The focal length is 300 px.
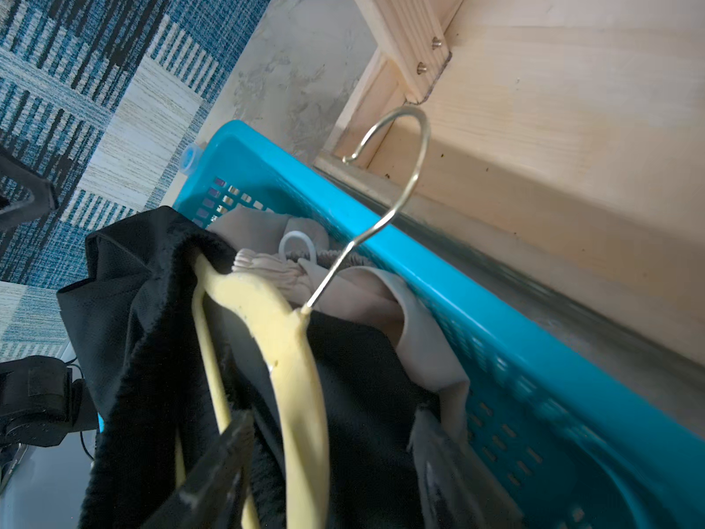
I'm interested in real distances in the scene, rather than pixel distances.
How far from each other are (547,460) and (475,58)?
273mm

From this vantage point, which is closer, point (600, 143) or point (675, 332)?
point (675, 332)

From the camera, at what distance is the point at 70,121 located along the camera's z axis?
1.520ft

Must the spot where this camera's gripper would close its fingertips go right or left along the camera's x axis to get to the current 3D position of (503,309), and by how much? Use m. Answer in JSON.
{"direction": "right", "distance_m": 0.058}

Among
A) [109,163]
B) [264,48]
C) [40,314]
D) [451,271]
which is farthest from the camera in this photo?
[40,314]

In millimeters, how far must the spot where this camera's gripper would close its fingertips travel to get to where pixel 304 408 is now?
14

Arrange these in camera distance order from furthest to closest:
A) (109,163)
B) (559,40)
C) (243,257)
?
1. (109,163)
2. (559,40)
3. (243,257)

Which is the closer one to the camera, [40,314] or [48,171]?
[48,171]

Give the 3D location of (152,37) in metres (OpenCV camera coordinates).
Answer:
(-0.339, -0.358, 0.477)

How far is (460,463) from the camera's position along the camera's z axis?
2.90 inches

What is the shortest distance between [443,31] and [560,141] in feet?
0.486

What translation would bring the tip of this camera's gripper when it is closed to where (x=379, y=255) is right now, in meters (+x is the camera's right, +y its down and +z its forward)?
(0.018, -0.054, 0.045)

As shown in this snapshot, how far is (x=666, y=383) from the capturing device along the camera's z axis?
15.7 centimetres

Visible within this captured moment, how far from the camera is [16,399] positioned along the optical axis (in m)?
0.305

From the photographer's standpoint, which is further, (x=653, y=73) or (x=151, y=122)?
(x=151, y=122)

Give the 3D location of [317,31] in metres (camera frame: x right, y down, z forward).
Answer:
(-0.048, -0.293, 0.397)

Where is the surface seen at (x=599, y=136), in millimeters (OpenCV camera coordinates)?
(152, -74, 195)

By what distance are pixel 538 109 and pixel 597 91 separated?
1.25 inches

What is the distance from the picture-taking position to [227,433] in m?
0.079

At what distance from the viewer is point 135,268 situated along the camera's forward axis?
214 millimetres

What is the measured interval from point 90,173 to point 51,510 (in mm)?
542

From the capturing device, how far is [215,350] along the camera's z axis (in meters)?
0.157

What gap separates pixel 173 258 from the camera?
0.176 meters

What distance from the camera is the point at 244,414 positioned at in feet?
0.292

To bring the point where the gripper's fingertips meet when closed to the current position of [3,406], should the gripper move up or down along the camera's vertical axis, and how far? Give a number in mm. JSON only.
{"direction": "down", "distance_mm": 93}

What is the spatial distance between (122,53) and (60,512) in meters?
0.703

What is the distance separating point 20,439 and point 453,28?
0.611m
